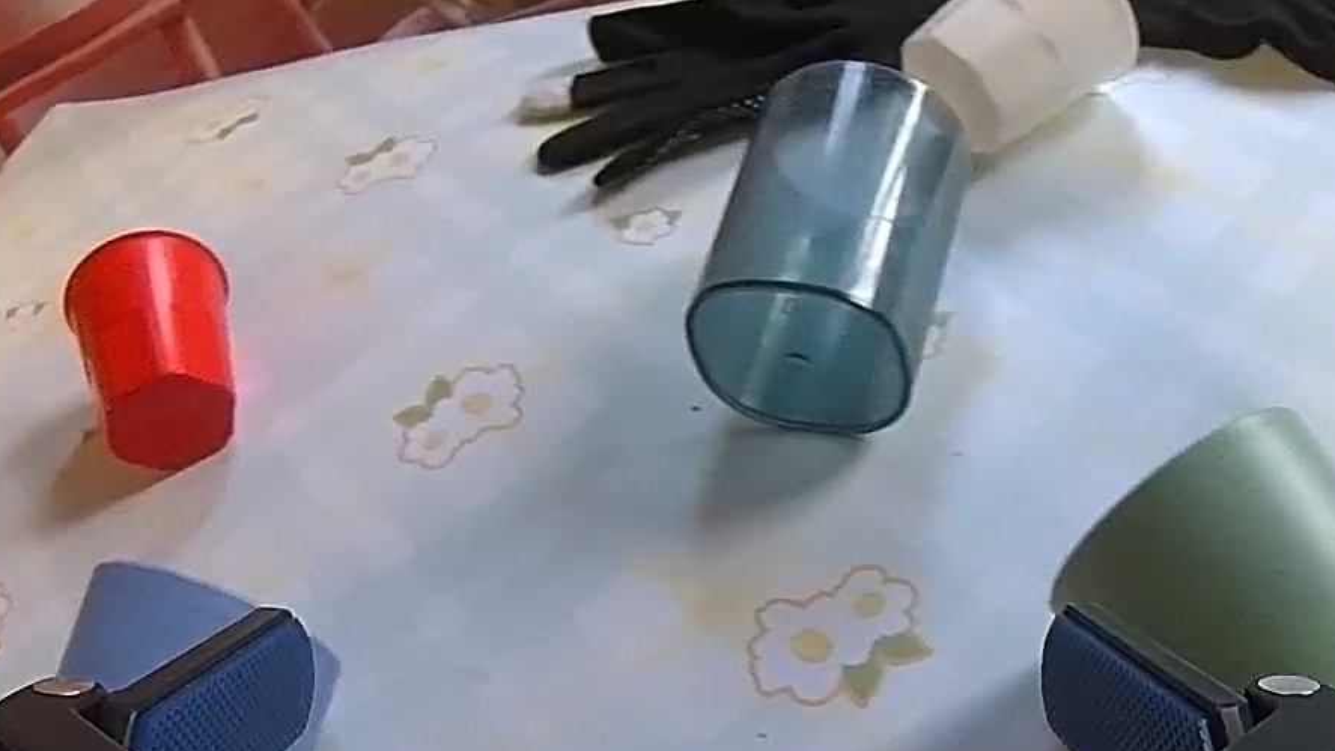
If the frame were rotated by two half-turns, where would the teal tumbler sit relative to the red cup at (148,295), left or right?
right
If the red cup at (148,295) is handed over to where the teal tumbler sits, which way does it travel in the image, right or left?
right
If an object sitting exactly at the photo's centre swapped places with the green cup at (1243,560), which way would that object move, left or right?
right
